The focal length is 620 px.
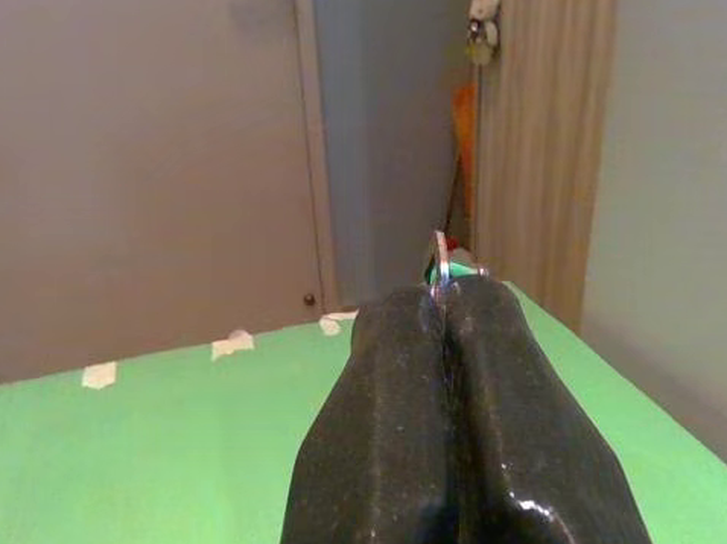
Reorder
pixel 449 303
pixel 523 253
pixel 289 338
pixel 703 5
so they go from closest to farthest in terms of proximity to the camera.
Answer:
pixel 449 303 → pixel 703 5 → pixel 289 338 → pixel 523 253

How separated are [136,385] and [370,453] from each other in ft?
1.99

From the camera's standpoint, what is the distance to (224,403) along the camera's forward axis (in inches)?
22.96

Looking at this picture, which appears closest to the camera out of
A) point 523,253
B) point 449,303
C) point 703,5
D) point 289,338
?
point 449,303

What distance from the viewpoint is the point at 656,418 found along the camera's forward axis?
1.727 ft

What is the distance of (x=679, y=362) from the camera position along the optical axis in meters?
0.55

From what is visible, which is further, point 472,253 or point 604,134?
point 472,253

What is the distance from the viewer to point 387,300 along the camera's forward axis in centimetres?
9.0

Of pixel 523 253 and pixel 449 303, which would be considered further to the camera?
pixel 523 253

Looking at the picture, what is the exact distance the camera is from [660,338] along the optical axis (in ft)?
1.87

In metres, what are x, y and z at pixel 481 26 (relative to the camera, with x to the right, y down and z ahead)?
(0.183, -0.380, 0.948)

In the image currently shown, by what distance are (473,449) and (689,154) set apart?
53.1 centimetres

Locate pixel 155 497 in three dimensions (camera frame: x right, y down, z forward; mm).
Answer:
(-158, 173, 483)

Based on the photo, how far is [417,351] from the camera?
7.6cm

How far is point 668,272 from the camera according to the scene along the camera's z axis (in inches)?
21.62

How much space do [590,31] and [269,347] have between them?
1.812 feet

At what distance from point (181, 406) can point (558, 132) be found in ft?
1.99

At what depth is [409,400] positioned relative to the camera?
0.220 ft

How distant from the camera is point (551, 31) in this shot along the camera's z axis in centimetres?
83.0

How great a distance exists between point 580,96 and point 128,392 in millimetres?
649

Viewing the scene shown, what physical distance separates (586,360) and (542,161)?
38.4cm

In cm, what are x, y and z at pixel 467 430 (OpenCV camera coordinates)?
(1.1, 1.7, 6.6)
